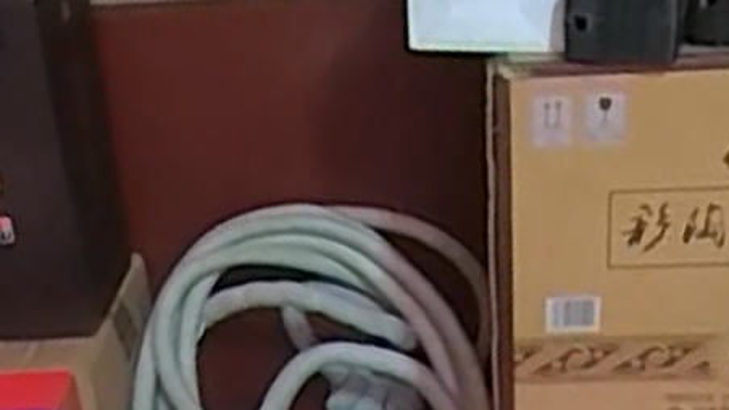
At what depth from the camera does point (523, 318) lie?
0.953 meters

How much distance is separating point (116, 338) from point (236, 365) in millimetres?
150

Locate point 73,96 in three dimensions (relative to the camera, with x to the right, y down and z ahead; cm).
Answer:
(-28.3, -10.6, 119.1)

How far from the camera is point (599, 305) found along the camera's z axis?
3.097 feet

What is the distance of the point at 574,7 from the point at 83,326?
2.041 ft

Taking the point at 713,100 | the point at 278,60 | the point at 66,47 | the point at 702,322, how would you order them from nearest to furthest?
1. the point at 713,100
2. the point at 702,322
3. the point at 66,47
4. the point at 278,60

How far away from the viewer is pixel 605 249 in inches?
36.70

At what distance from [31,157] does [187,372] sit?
28.3 centimetres

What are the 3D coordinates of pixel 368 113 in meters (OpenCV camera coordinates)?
(0.004, -0.099, 1.355)

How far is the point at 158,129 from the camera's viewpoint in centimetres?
149.9

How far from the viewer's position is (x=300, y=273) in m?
1.316

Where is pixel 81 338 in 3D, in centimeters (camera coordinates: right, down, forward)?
(-28.7, 13.5, 123.1)

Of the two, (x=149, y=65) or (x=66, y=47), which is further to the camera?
(x=149, y=65)

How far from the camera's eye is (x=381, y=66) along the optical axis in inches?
51.50

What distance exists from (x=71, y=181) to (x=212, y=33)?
0.954 ft

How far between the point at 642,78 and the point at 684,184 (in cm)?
9.3

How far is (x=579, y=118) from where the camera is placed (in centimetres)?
88.4

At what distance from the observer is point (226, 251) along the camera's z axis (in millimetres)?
1300

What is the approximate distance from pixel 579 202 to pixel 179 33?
657 millimetres

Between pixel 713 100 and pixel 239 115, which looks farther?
pixel 239 115

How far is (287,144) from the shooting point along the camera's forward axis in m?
1.434

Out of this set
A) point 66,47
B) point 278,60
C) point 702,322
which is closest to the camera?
point 702,322
